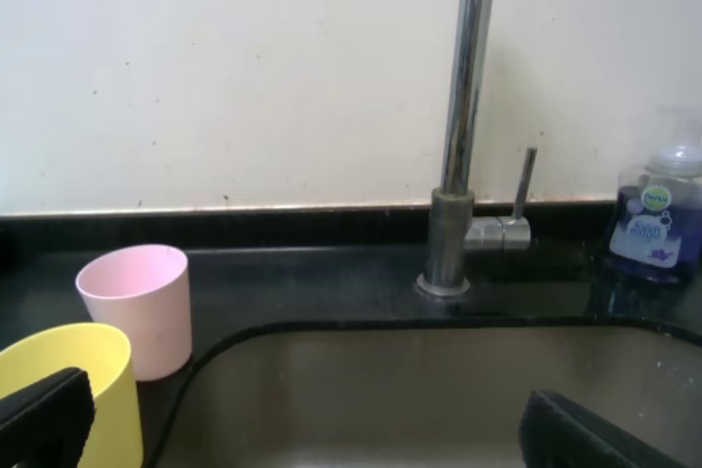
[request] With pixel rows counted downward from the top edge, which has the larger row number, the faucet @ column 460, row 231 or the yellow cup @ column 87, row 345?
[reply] The yellow cup.
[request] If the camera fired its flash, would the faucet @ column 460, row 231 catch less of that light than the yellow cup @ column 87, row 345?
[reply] Yes.
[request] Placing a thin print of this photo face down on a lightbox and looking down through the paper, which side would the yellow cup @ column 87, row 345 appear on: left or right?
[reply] Right.
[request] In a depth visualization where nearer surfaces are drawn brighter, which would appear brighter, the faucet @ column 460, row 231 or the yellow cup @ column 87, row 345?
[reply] The yellow cup.
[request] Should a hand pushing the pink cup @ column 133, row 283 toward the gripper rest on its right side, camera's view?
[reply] No.
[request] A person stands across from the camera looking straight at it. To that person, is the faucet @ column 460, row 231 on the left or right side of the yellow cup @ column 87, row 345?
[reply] Left.
